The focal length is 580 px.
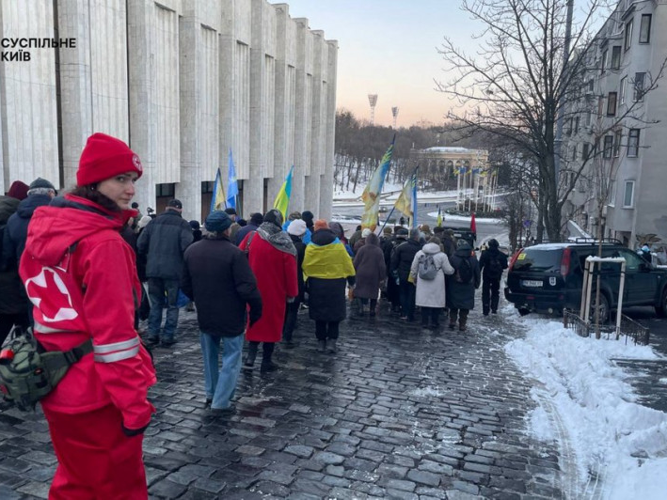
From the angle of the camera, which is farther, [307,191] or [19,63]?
[307,191]

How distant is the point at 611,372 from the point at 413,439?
3367mm

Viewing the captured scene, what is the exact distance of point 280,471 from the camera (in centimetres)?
464

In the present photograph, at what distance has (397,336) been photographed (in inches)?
399

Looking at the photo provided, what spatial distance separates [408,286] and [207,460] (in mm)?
7273

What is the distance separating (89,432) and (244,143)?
96.8 feet

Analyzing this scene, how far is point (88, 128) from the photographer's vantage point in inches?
740

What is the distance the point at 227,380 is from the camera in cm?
579

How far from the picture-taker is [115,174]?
9.31 feet

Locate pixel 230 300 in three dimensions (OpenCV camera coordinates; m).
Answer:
(-1.03, 0.50, 5.81)

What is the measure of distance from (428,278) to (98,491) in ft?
27.9

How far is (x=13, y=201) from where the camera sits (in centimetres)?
627

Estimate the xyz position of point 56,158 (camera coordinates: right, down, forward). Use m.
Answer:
(-8.61, -2.86, 17.88)

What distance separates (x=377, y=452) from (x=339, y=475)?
599 millimetres

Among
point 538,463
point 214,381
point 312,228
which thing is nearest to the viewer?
point 538,463

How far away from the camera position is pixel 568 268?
39.5 ft

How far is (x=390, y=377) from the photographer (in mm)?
7594

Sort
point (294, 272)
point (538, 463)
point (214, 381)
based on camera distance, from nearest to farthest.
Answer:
point (538, 463)
point (214, 381)
point (294, 272)

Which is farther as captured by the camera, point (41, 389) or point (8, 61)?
point (8, 61)

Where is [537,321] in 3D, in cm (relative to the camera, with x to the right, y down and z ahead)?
(427, 151, 1227)

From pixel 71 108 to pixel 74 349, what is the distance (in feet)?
58.7

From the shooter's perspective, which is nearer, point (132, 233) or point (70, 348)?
point (70, 348)

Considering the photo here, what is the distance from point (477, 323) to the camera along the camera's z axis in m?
12.1
